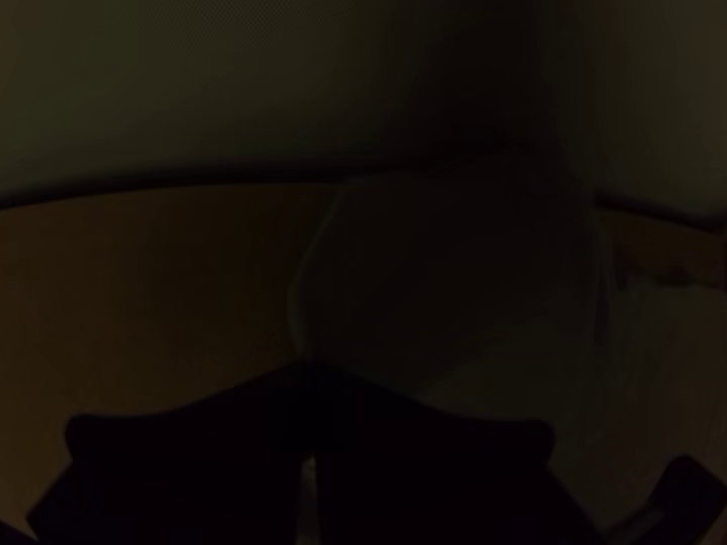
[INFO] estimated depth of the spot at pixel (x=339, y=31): 10.7 cm
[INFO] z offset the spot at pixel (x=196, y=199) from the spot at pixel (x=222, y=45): 4.4 cm
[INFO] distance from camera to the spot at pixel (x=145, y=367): 11.4 cm
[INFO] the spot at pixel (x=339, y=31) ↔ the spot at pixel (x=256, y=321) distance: 11.7 cm
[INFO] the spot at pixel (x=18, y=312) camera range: 10.3 cm
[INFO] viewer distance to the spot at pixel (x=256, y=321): 13.2 cm
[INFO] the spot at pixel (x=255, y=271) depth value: 13.9 cm
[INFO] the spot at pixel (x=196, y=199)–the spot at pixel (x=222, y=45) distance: 7.2 cm
